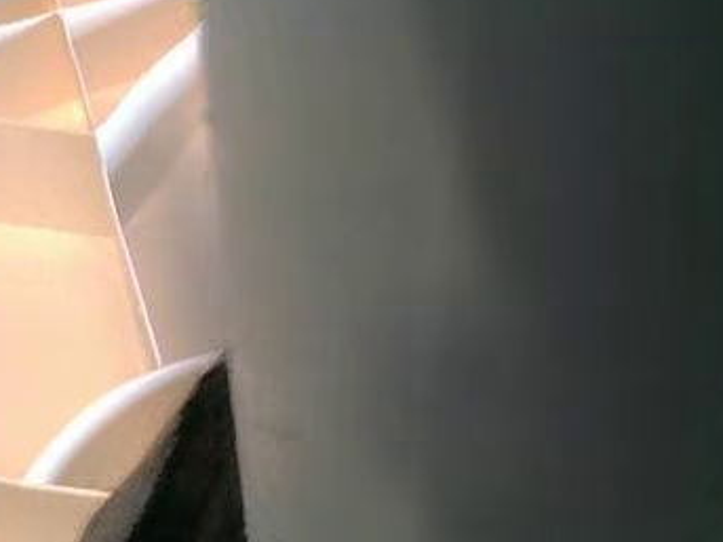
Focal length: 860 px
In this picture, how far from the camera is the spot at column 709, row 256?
0.042 m

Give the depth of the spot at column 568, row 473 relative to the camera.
0.050 m

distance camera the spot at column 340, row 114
0.046 m

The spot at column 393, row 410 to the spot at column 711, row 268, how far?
0.020 m

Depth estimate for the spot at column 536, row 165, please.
0.043 m

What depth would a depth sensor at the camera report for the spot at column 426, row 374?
0.050 m

